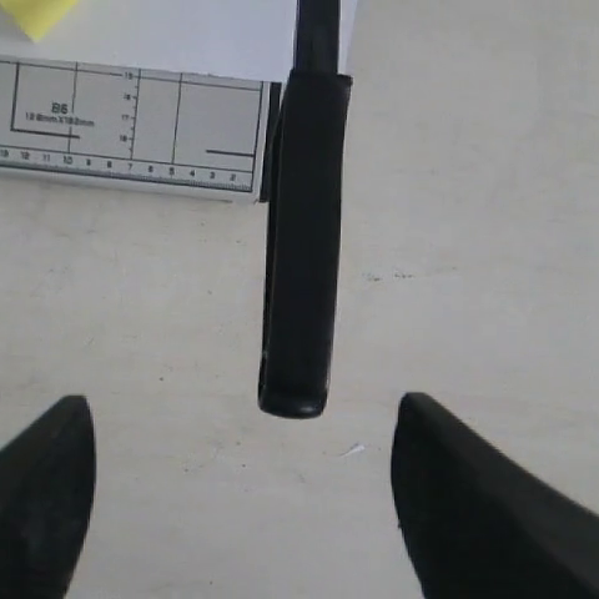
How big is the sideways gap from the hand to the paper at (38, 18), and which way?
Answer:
left by 9.2 centimeters
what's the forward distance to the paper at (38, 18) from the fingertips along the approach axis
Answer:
20.1 centimeters
